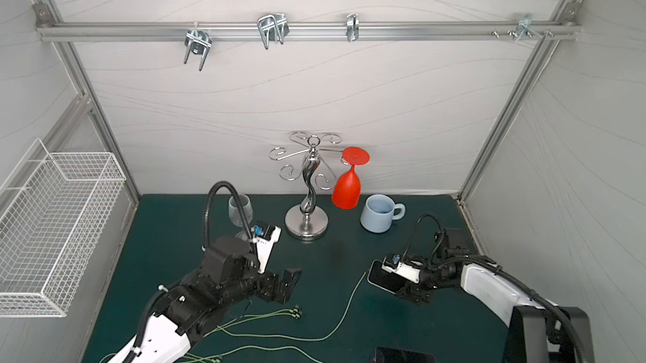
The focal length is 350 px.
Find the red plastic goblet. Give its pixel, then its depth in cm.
(347, 187), 99.3 cm
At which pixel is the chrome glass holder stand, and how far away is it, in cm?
(309, 222), 115.8 cm
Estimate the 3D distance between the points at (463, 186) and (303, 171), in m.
0.64
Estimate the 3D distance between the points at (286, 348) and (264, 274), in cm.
33.2
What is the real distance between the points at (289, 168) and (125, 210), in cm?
66.5
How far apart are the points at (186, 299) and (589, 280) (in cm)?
85.2
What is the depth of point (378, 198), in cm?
112.6
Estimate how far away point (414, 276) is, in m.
0.84
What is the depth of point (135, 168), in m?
1.16
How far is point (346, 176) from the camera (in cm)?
98.4
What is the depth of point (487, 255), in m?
1.14
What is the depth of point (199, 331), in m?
0.51
